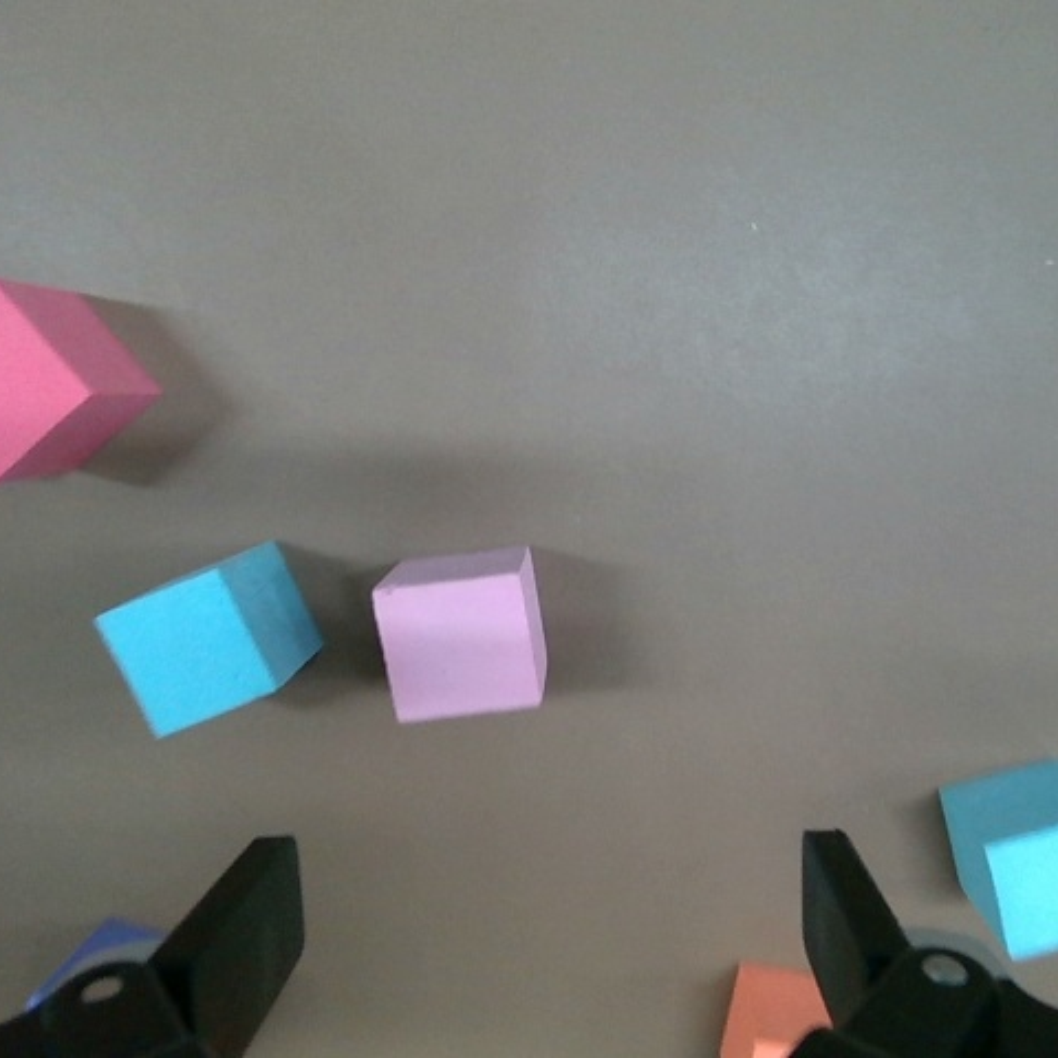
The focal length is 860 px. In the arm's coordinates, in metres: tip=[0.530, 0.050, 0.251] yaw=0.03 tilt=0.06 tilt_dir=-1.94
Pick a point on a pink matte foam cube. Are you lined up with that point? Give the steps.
Pink matte foam cube: at (459, 616)
Going straight down, the gripper lands at: (593, 566)
Gap right in the picture: about -0.055 m
Gap up in the picture: about -0.008 m
Picture right, in the arm's axes = (cos(yaw), sin(yaw)) = (cos(0.03), sin(0.03)) = (1.000, 0.030)
Picture up, in the arm's axes = (-sin(yaw), cos(yaw)) = (-0.030, 1.000)
Move = gap right * picture right + gap up * picture up = -0.055 * (1.000, 0.030) + (-0.008) * (-0.030, 1.000) = (-0.055, -0.010) m
New position = tip + move = (0.530, 0.050) + (-0.055, -0.010) = (0.475, 0.040) m
Length of the move = sqrt((-0.055)^2 + (-0.010)^2) = 0.056 m
Lined up (within 0.02 m)? 0.056 >= 0.02, so no
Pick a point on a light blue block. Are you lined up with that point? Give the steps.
Light blue block: at (1037, 838)
Going straight down, the gripper lands at: (593, 566)
Gap right in the picture: about 0.197 m
Gap up in the picture: about -0.114 m
Picture right, in the arm's axes = (cos(yaw), sin(yaw)) = (cos(0.03), sin(0.03)) = (1.000, 0.030)
Picture up, in the arm's axes = (-sin(yaw), cos(yaw)) = (-0.030, 1.000)
Move = gap right * picture right + gap up * picture up = 0.197 * (1.000, 0.030) + (-0.114) * (-0.030, 1.000) = (0.200, -0.108) m
New position = tip + move = (0.530, 0.050) + (0.200, -0.108) = (0.730, -0.058) m
Length of the move = sqrt(0.200^2 + (-0.108)^2) = 0.227 m
Lined up (within 0.02 m)? 0.227 >= 0.02, so no
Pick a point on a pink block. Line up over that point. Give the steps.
Pink block: at (23, 380)
Going straight down, the gripper lands at: (593, 566)
Gap right in the picture: about -0.229 m
Gap up in the picture: about 0.092 m
Picture right, in the arm's axes = (cos(yaw), sin(yaw)) = (cos(0.03), sin(0.03)) = (1.000, 0.030)
Picture up, in the arm's axes = (-sin(yaw), cos(yaw)) = (-0.030, 1.000)
Move = gap right * picture right + gap up * picture up = -0.229 * (1.000, 0.030) + 0.092 * (-0.030, 1.000) = (-0.232, 0.085) m
New position = tip + move = (0.530, 0.050) + (-0.232, 0.085) = (0.298, 0.135) m
Length of the move = sqrt((-0.232)^2 + 0.085^2) = 0.247 m
Lined up before moving (within 0.02 m)? 0.247 >= 0.02, so no
